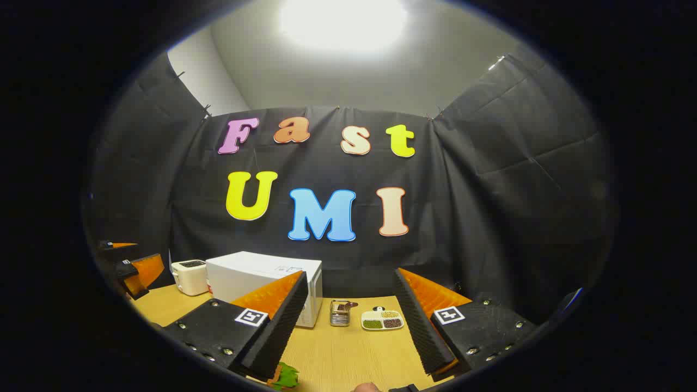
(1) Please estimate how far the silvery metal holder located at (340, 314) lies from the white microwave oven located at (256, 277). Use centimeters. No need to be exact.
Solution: 34 cm
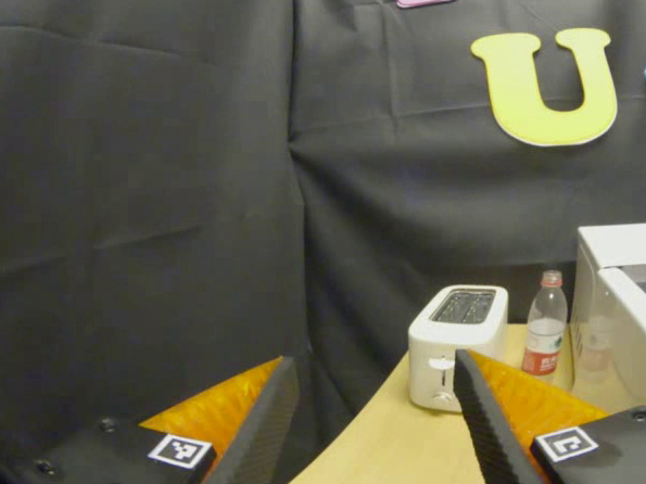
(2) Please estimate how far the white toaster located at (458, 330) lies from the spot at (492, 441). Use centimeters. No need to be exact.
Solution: 41 cm
